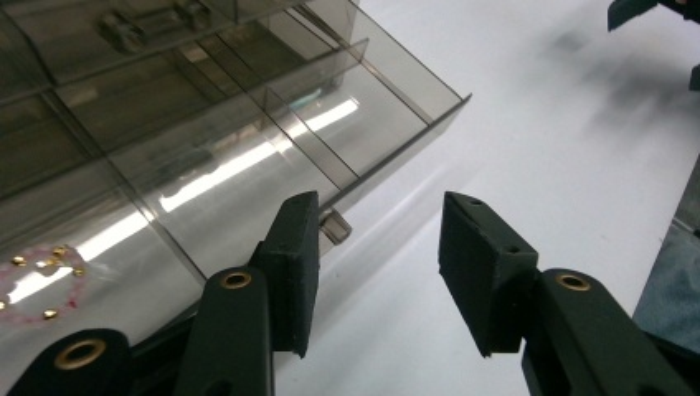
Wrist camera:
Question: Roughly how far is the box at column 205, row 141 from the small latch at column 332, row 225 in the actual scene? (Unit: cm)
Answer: 9.4 centimeters.

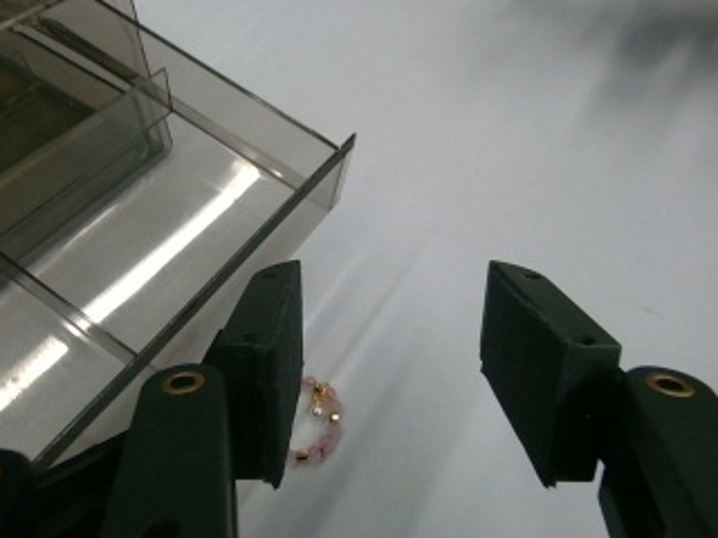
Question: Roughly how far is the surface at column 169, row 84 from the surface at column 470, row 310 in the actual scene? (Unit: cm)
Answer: 12.8 centimeters.

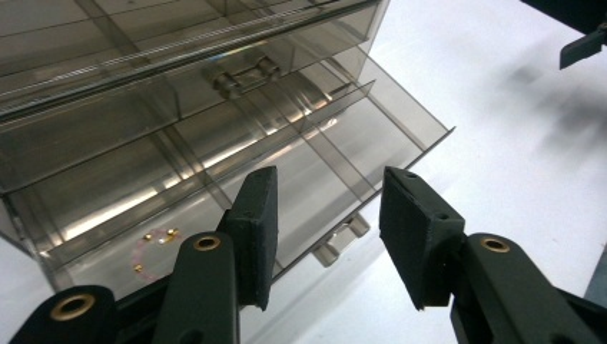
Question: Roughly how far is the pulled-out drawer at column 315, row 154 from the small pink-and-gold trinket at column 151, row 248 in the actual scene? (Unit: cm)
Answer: 13.4 centimeters.

